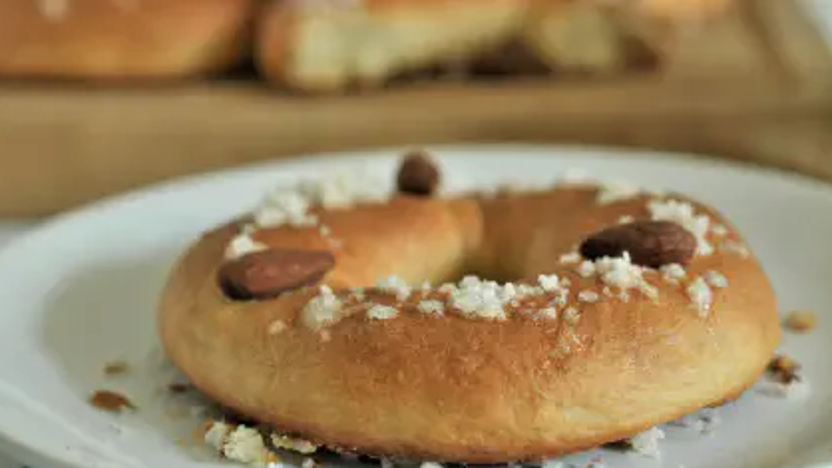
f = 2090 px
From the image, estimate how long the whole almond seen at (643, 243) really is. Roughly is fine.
About 0.02 m

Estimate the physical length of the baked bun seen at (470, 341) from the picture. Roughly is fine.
About 0.12 m

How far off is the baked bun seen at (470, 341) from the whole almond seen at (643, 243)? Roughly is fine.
About 0.05 m

